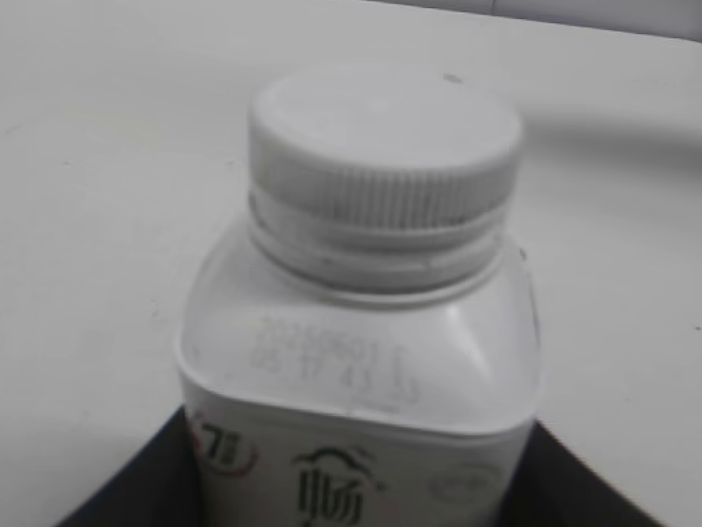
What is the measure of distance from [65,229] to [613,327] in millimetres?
222

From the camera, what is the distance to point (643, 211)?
33.6 centimetres

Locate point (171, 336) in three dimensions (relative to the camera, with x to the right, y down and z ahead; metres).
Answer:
(-0.062, 0.025, 0.231)

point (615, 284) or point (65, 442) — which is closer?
point (65, 442)

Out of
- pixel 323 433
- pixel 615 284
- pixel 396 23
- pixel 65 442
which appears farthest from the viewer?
pixel 396 23

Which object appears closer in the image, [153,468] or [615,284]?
[153,468]

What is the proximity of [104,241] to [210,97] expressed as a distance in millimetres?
160

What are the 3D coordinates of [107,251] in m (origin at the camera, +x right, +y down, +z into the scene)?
(-0.098, -0.005, 0.268)

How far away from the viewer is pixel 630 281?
0.937 feet

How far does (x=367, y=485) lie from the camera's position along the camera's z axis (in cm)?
9.2

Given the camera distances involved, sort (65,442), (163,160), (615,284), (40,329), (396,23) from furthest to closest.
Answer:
(396,23)
(163,160)
(615,284)
(40,329)
(65,442)

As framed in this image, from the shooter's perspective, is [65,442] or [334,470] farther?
[65,442]

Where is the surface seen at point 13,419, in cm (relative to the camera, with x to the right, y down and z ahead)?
(-9.8, 4.5, 19.4)

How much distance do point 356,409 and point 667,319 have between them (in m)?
0.216

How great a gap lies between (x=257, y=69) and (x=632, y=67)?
0.282m

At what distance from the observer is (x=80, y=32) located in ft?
1.585

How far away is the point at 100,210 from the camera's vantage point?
293 mm

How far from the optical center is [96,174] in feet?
1.045

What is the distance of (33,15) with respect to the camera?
503 millimetres

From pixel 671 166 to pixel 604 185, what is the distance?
0.054 meters

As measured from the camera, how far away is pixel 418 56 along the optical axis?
502 millimetres

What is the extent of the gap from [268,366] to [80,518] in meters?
0.029

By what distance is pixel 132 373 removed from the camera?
0.706ft
